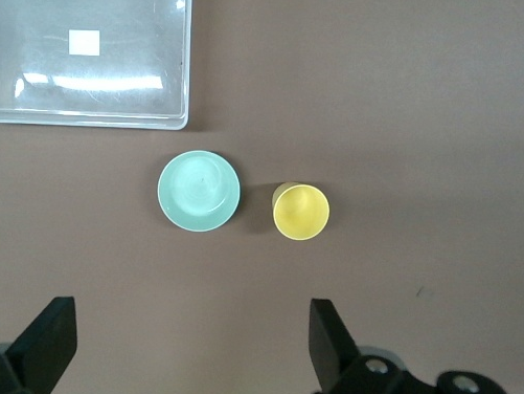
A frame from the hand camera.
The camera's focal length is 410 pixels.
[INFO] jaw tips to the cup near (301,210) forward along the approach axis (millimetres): 417
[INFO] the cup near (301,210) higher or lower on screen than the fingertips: higher
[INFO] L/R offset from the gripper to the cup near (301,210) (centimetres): 13.0 right
